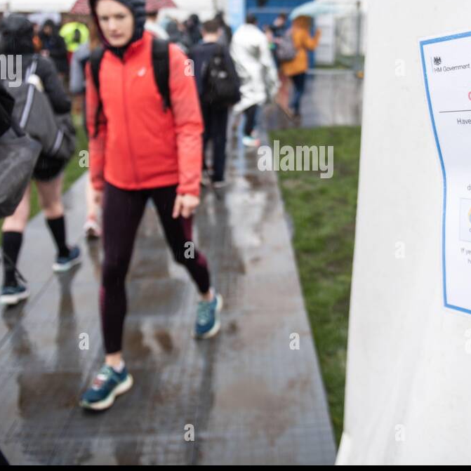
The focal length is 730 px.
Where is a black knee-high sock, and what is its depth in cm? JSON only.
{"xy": [11, 254], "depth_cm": 341.5}
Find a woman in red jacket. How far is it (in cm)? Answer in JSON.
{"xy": [142, 165], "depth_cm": 267.7}
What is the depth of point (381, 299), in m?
1.647
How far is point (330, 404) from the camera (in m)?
2.709
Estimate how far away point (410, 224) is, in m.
1.538
